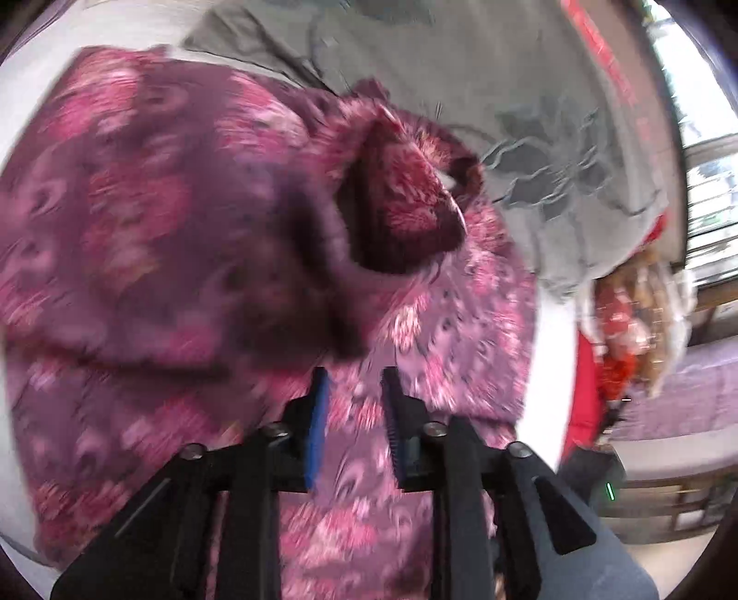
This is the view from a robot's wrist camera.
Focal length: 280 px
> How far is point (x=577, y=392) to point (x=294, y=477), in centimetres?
It comes to 73.2 centimetres.
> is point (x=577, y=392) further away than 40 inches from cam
Nope
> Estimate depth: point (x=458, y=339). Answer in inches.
Close to 8.1 inches.
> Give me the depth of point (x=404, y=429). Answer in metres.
I'd say 0.083 metres.
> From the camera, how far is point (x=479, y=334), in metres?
It's 0.224 metres away.
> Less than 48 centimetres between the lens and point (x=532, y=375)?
Yep
